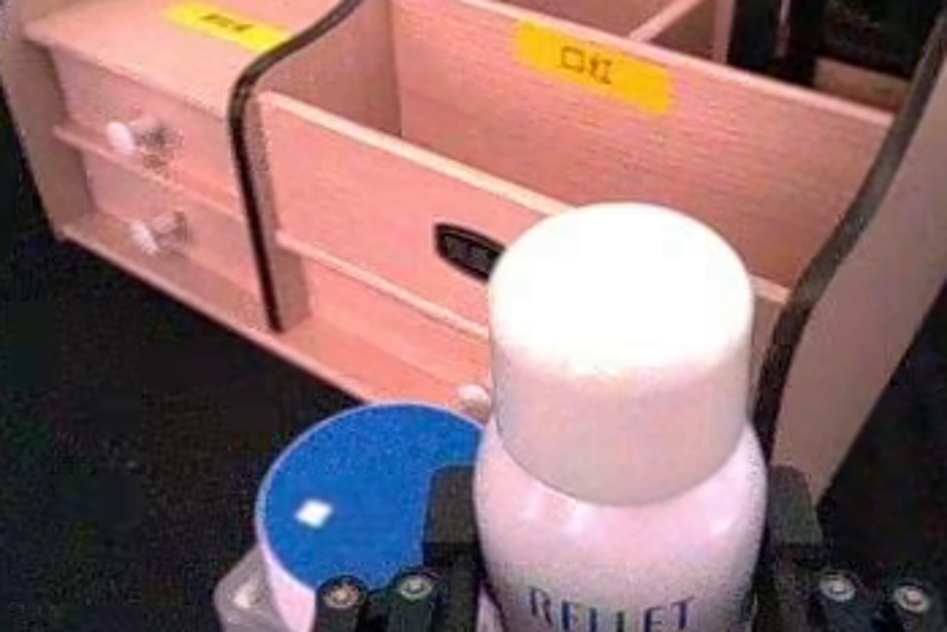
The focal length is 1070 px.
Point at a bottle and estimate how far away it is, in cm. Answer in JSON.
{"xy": [620, 476], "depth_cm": 12.9}
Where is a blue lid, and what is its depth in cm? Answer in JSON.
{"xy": [343, 497], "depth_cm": 22.2}
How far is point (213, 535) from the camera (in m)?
0.28
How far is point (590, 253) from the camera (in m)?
0.13
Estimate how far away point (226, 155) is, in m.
0.32
